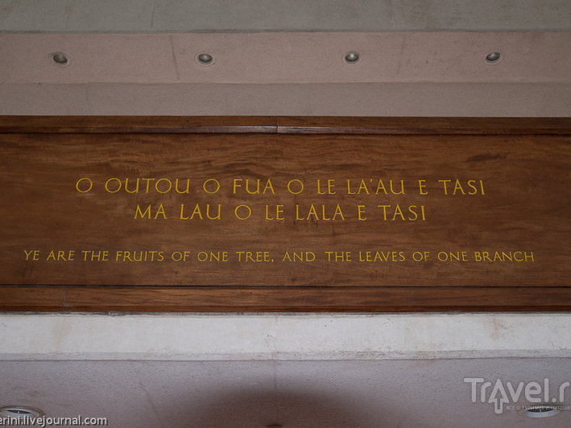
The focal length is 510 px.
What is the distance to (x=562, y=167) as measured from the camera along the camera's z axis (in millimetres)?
2188

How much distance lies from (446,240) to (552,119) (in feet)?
2.74

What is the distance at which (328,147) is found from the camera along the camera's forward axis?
2.23 metres

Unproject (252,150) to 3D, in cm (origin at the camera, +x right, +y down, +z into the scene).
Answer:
(-14, -28, 221)

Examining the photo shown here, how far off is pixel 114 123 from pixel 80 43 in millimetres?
1228

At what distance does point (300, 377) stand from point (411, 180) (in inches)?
37.2

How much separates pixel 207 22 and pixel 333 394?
7.45 feet

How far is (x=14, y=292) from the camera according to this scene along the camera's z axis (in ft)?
6.26

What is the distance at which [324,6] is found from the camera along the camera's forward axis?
3.15m

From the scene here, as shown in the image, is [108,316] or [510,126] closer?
[108,316]

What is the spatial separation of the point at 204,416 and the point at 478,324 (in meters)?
1.27

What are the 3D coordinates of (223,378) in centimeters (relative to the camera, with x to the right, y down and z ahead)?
(-25, 67, 204)

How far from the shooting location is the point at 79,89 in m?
3.47

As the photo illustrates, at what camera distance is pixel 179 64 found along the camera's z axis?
10.8 feet

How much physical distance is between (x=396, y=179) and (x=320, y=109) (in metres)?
1.51

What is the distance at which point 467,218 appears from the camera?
6.80 feet

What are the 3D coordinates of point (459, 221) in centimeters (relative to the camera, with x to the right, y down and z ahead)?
(71, 3, 206)

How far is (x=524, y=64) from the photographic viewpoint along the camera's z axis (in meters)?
3.31

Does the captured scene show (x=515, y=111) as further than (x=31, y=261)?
Yes

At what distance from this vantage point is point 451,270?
1962 mm

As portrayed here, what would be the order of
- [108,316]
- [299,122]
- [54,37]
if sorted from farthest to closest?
[54,37], [299,122], [108,316]

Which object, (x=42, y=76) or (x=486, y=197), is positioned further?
(x=42, y=76)

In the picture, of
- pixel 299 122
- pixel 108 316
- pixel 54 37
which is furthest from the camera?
pixel 54 37
